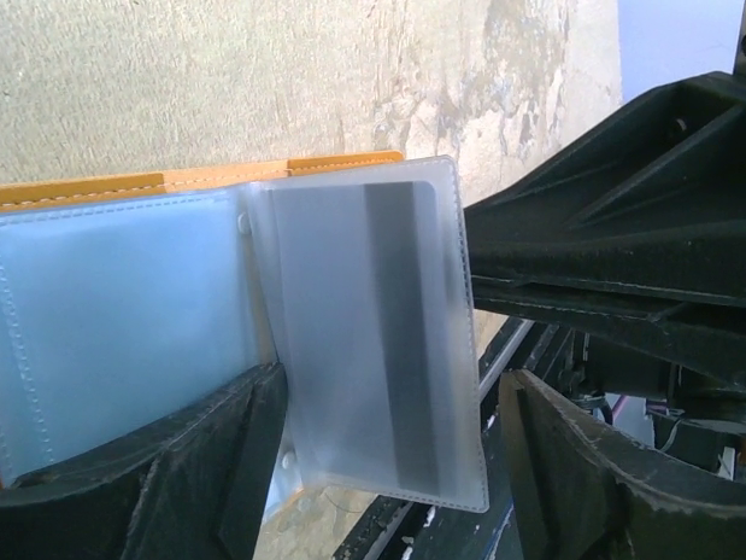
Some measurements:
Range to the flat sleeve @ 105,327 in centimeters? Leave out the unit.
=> 10.5
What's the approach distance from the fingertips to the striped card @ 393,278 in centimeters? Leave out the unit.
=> 1.1
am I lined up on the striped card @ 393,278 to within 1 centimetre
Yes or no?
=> no
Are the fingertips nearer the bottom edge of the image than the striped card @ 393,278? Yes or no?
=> yes
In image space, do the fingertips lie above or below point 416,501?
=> above
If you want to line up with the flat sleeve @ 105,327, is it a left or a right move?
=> left
